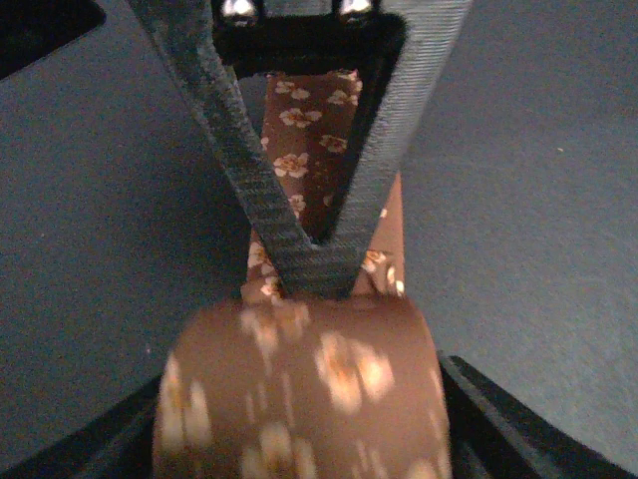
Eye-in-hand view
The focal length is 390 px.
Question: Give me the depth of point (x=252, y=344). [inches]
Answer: 2.6

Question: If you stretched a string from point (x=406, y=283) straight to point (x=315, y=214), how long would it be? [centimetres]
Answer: 3.3

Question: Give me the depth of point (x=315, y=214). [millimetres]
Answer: 102

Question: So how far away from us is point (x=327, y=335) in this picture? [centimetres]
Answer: 6.6

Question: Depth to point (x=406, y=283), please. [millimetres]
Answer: 110

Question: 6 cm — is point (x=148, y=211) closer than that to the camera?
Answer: no

